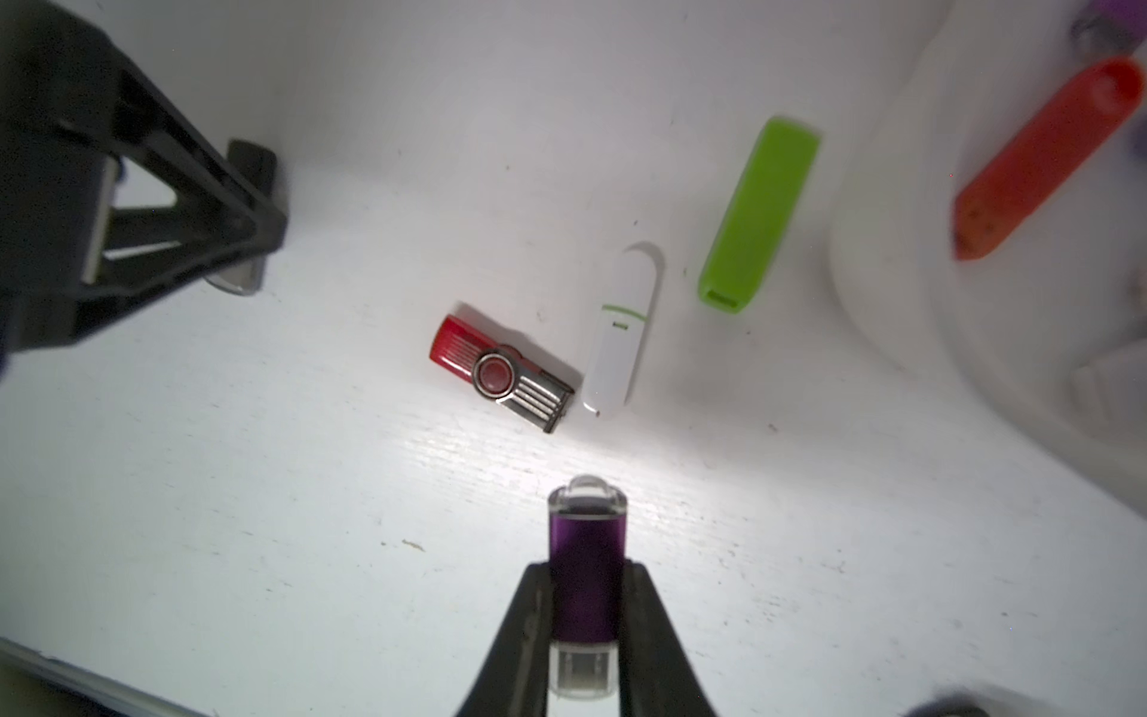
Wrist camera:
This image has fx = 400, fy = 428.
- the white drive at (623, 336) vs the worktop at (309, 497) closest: The white drive
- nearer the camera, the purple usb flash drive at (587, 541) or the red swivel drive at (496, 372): The purple usb flash drive
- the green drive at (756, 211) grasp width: 2.0 centimeters
